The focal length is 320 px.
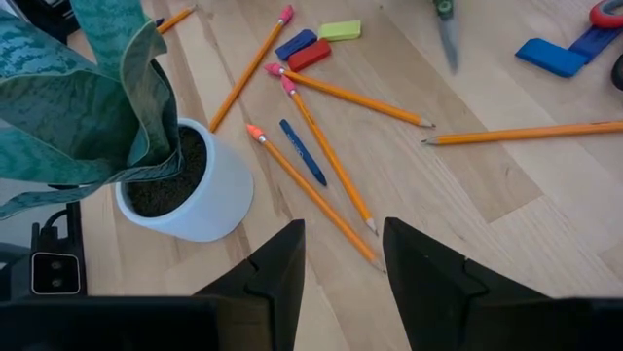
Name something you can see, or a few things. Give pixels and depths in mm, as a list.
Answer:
- pen (303, 152): 306 mm

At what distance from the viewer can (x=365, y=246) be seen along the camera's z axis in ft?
0.850

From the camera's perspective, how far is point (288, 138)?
32.2cm

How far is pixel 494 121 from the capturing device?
0.889 ft

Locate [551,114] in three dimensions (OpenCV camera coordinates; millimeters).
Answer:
(199, -52, 260)

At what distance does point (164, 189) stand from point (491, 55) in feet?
1.049

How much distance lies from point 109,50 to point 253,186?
165 mm

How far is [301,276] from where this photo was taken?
0.296 ft

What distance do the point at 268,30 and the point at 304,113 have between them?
14.3cm

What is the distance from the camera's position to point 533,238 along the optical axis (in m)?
0.231

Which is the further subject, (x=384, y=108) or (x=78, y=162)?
(x=384, y=108)

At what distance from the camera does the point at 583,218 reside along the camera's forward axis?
22.7 cm

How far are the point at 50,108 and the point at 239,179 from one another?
0.166m

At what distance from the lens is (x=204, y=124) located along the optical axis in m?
0.362

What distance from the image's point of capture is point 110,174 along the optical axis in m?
0.194

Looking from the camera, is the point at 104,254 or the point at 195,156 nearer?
the point at 195,156

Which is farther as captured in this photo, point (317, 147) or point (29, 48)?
point (317, 147)

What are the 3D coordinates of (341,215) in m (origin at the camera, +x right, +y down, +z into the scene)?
(0.025, 0.034, 0.278)
